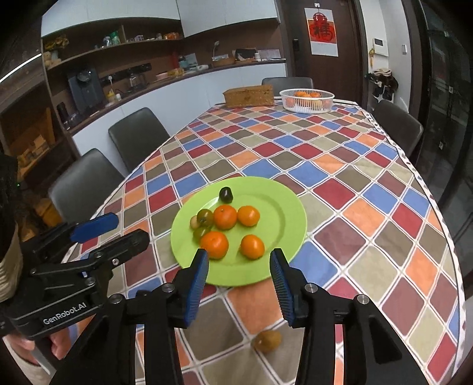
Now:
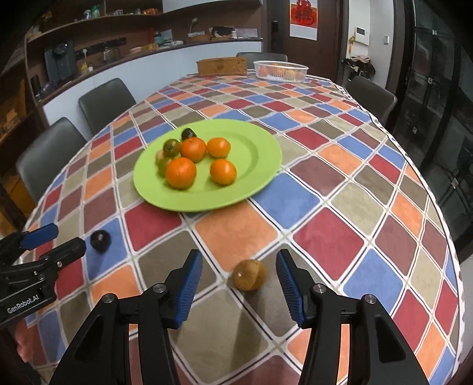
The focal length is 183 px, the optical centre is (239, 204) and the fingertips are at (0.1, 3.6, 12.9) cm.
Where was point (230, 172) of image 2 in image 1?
[258, 248]
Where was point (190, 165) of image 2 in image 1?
[222, 240]
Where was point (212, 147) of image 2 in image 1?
[242, 216]
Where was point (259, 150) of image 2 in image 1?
[286, 216]
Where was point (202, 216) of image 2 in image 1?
[234, 287]
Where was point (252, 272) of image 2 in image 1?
[269, 341]
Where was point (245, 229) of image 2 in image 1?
[268, 301]
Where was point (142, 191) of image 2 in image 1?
[179, 257]
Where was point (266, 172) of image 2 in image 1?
[292, 245]
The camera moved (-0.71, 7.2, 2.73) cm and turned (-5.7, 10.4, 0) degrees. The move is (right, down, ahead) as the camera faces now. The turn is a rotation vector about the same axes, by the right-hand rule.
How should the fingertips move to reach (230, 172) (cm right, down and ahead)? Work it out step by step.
Match in image 1: (258, 248)
Lens distortion: small
Corrected for the turn = (258, 248) rotated by (5.7, -10.4, 0) degrees = (225, 229)
Disparity in y = 229 - 172 = 57 px
Pixels from centre = 229 - 204 = 25 px
Depth = (focal length · move down - pixels from centre · move ahead) / disparity = (183 · 7.2 - 25 · 2.73) / 57 = (1317.6 - 68.25) / 57 = 1249.35 / 57 = 21.9 cm
Right of the camera = (x - centre x) · depth / focal length = (230 - 239) · 21.9 / 183 = -1.1 cm
Down from the camera = (y - centre y) · depth / focal length = (172 - 204) · 21.9 / 183 = -3.8 cm
From the fingertips = (right, down, depth) - fingertips = (-1.1, -3.8, 21.9) - (0.1, 3.6, 12.9) = (-1.2, -7.4, 9.0) cm
Between the fingers? no
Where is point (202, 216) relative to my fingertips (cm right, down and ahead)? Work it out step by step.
Match in image 1: (234, 287)
Lens distortion: too large to triangulate
Depth by eye ≈ 20.2 cm
Right of the camera = (x - centre x) · depth / focal length = (202 - 239) · 20.2 / 183 = -4.1 cm
Down from the camera = (y - centre y) · depth / focal length = (216 - 204) · 20.2 / 183 = 1.3 cm
From the fingertips = (right, down, depth) - fingertips = (-4.1, 1.3, 20.2) - (0.1, 3.6, 12.9) = (-4.2, -2.3, 7.3) cm
Between the fingers? no
